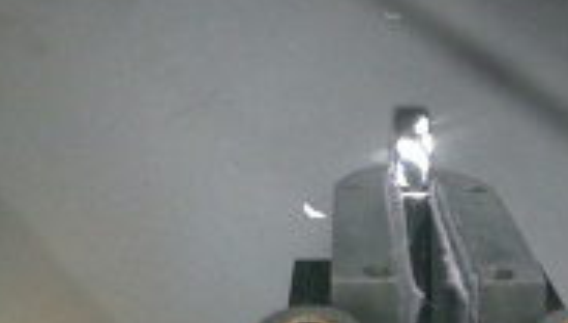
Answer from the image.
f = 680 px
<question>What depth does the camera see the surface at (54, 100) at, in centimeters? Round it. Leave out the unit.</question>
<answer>15</answer>
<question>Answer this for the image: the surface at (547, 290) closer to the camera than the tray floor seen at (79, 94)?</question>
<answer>yes</answer>
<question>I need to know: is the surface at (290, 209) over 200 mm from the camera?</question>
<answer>no</answer>
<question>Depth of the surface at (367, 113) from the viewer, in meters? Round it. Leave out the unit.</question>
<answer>0.14</answer>
